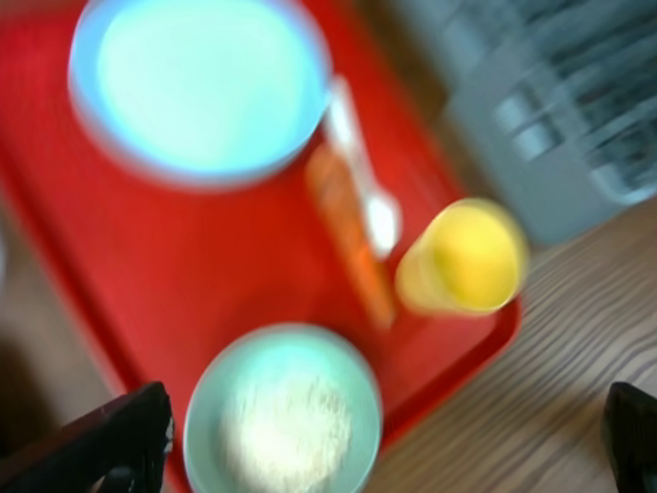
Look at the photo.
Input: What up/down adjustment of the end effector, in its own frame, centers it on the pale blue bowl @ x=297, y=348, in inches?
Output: down 5.0
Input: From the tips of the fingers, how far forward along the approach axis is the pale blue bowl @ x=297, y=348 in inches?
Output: 6.9
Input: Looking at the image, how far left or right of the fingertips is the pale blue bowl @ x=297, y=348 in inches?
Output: left 2.5
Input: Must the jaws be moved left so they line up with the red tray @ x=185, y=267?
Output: yes
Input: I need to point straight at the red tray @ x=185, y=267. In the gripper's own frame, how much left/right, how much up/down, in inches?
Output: left 5.8; down 3.2
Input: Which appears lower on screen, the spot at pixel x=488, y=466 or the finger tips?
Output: the spot at pixel x=488, y=466
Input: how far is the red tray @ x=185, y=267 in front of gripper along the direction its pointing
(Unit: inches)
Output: 8.3
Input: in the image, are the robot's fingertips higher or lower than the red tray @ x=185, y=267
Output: lower
